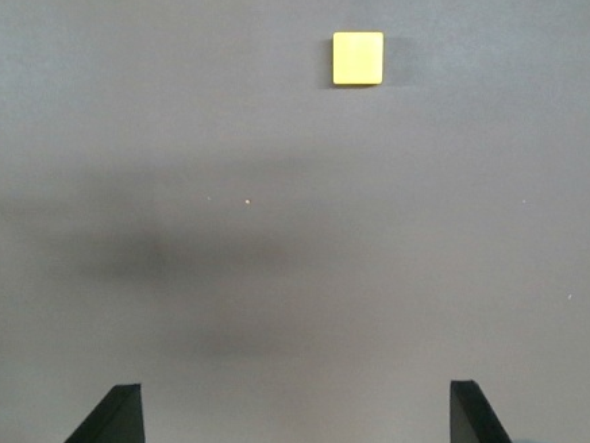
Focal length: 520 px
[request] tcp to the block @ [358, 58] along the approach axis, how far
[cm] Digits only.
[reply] 38.1
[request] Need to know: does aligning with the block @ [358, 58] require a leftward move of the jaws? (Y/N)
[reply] N
